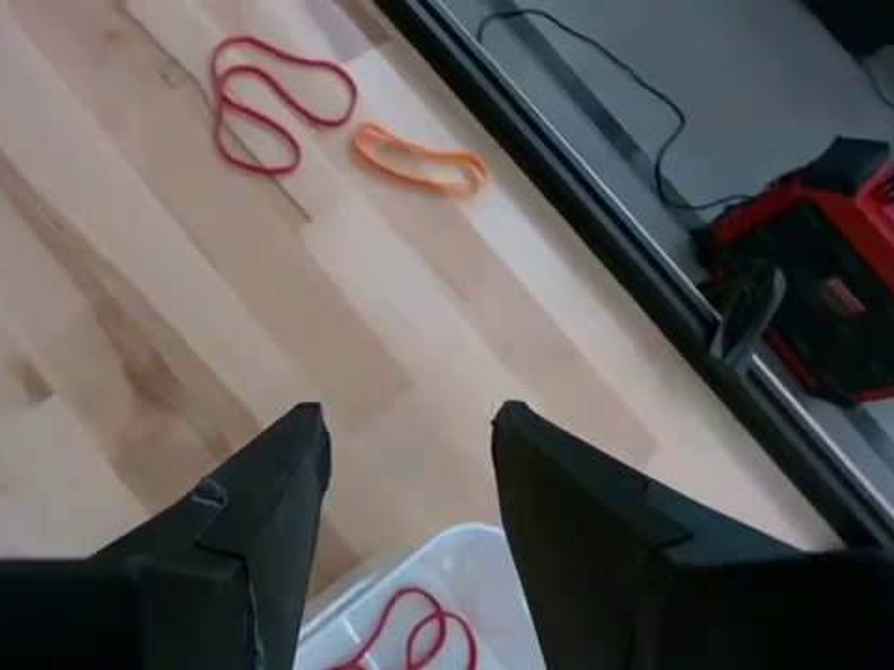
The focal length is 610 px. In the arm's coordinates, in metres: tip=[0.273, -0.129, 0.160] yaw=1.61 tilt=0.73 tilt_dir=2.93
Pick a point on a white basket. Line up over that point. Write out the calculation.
White basket: at (462, 566)
Where the gripper would land: (299, 499)
Offset right in the image ≈ 0.075 m
Offset up in the image ≈ -0.028 m
Image right, in the arm's axes = (cos(yaw), sin(yaw)) = (cos(1.61), sin(1.61)) = (-0.039, 0.999)
Image up, in the arm's axes = (-sin(yaw), cos(yaw)) = (-0.999, -0.039)
Move = offset right × image right + offset up × image up = 0.075 × (-0.039, 0.999) + (-0.028) × (-0.999, -0.039) = (0.025, 0.076) m
New position = tip + move = (0.273, -0.129) + (0.025, 0.076) = (0.298, -0.053) m
Length of the move = √(0.025² + 0.076²) = 0.080 m
Lined up before the move (within 0.02 m)? 0.080 ≥ 0.02, so no
